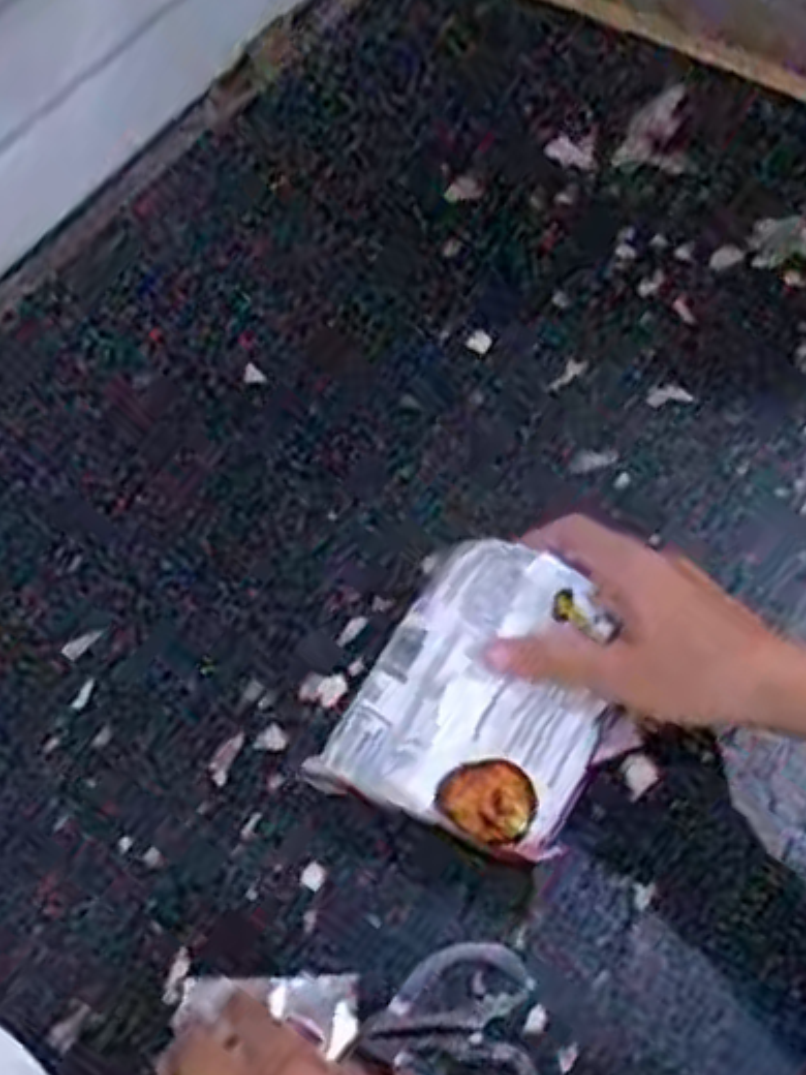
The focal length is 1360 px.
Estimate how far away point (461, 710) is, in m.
0.538
